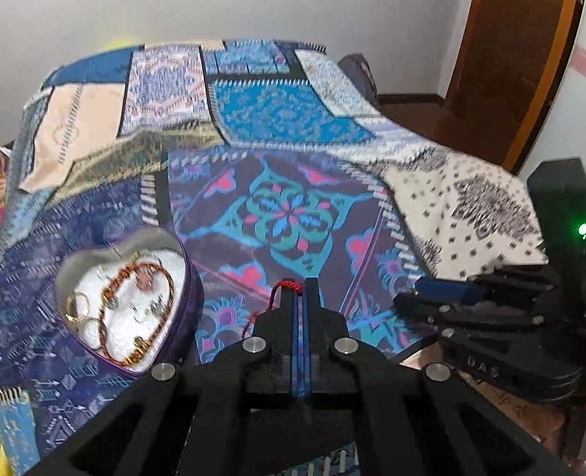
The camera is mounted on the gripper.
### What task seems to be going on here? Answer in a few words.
Handling bracelets with a gripper

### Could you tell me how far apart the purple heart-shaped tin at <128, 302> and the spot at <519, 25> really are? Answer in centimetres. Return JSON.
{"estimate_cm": 208.2}

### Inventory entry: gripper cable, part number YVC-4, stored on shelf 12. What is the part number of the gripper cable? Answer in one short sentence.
The part number of the gripper cable is YVC-4.

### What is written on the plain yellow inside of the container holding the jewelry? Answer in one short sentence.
The inside of the container is white, not yellow, and no writing can be seen there.

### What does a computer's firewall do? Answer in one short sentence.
It filters network traffic to block unwanted connections.

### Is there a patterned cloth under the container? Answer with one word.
Yes

